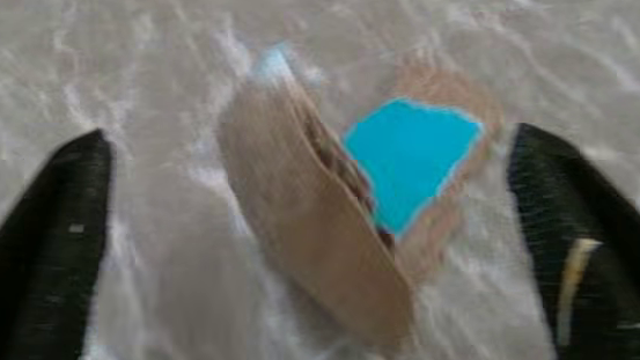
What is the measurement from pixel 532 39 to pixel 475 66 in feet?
0.057

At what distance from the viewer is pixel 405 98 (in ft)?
0.588

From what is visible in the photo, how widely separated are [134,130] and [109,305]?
4.5cm

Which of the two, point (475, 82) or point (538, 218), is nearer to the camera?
point (538, 218)

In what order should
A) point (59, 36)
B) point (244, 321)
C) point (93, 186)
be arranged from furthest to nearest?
point (59, 36) > point (244, 321) > point (93, 186)

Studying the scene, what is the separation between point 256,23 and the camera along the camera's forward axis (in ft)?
0.635

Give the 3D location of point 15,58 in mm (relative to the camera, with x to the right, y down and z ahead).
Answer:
(-78, -31, 186)

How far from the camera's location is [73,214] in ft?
0.300

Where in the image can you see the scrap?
[357,204]

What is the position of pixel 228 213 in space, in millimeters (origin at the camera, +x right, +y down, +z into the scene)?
(-20, 7, 162)

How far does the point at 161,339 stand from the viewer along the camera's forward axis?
0.146 m

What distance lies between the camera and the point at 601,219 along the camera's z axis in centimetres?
9.4

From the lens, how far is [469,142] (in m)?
0.173

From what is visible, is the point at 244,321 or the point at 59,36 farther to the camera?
the point at 59,36

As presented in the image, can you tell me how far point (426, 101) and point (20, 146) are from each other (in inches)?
3.79

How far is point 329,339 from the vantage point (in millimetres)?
147

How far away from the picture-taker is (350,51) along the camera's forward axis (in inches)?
7.44

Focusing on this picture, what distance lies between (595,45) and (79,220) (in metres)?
0.145
